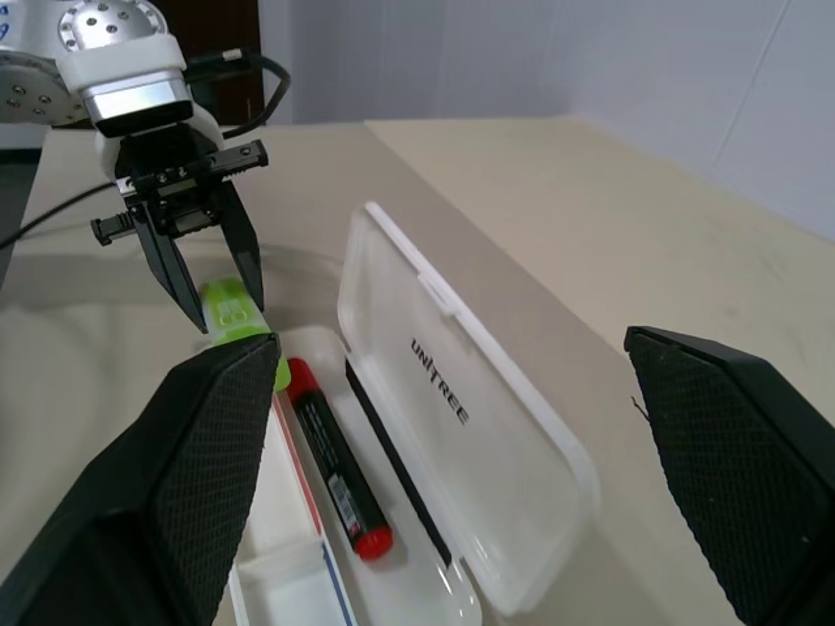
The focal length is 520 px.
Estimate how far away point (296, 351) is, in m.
0.29
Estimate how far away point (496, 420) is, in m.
0.18
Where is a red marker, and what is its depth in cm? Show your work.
Position in the image: (332, 464)
Edge pixels: (319, 466), (349, 451)
Span in pixels = √((349 - 319)² + (466 - 451)²) = 34 px
Real span ≈ 1.5 cm
Distance = focal length × real span / span in pixels = 520 × 1.5 / 34 = 22.9 cm
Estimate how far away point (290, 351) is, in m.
0.29
